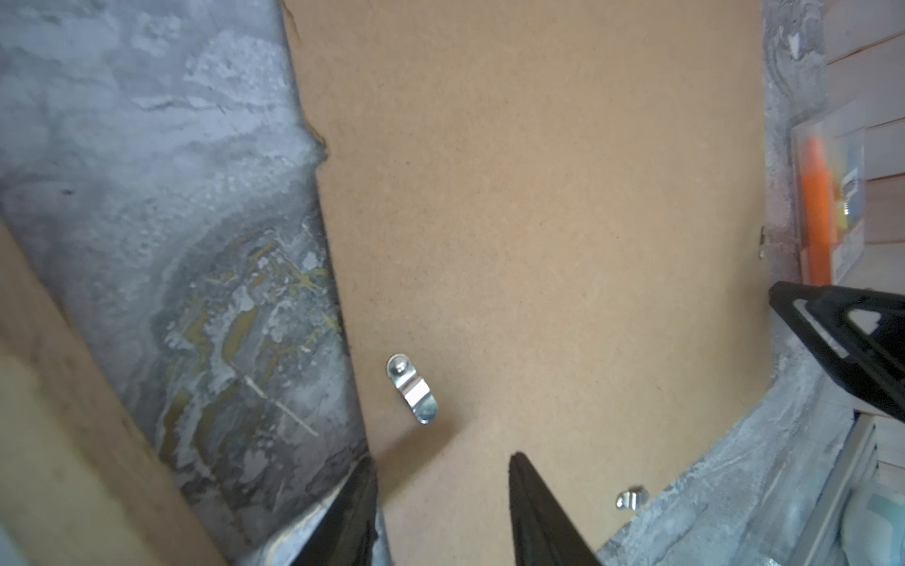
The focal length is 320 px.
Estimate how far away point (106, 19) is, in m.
0.073
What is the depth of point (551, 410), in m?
0.136
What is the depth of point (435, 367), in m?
0.111
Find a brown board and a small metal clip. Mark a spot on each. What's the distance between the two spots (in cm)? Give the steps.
Brown board: at (542, 171), depth ≈ 12.6 cm
Small metal clip: at (410, 384), depth ≈ 10.7 cm
Gap across the image ≈ 8.9 cm
Depth gap = 12.6 − 10.7 = 1.9 cm
Straight-line distance = √(gap across the image² + depth gap²) = √(8.9² + 1.9²) = 9.1 cm
